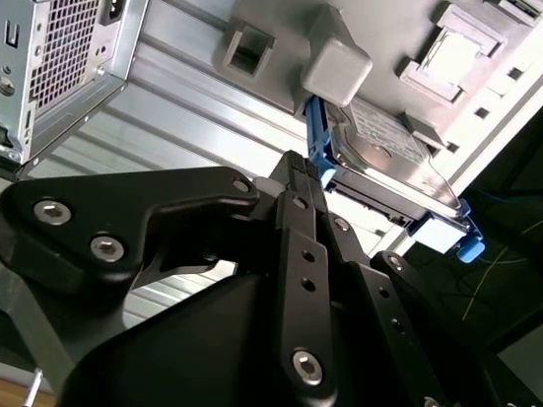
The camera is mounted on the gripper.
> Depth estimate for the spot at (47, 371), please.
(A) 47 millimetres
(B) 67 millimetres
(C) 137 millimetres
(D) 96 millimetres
B
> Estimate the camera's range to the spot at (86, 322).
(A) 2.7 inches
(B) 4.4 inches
A
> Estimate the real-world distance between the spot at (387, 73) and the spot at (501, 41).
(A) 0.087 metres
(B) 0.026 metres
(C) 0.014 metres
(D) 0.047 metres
A
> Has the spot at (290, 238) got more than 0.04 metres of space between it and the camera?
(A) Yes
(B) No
A
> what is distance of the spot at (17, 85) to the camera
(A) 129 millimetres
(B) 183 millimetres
B
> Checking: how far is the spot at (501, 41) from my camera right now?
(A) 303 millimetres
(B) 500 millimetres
A
